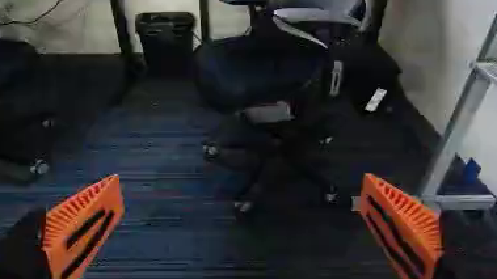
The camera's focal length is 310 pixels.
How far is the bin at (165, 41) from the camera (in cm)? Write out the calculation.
Actual size ~ 42.3 cm
Edges: (165, 12), (165, 75)
Apparent size = 75 - 12 = 63 px
Distance from the camera = focal length * actual size / apparent size = 310 * 42.3 / 63 = 208.1 cm
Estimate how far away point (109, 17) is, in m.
2.21
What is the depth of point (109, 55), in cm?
236.8
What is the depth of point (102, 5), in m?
2.15
